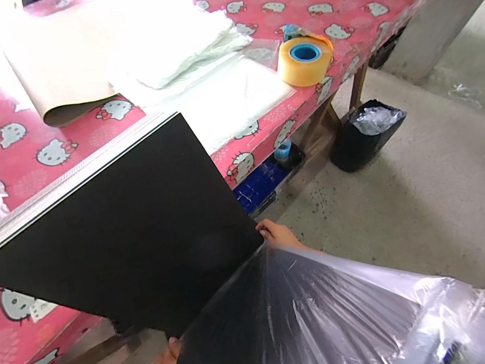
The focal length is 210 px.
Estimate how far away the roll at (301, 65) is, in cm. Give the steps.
Opposite edges: (278, 59), (332, 59)
Real size ≈ 13.9 cm
Size in the image = 332 − 278 = 54 px
Distance = focal length × real size / size in the image = 210 × 13.9 / 54 = 54.1 cm
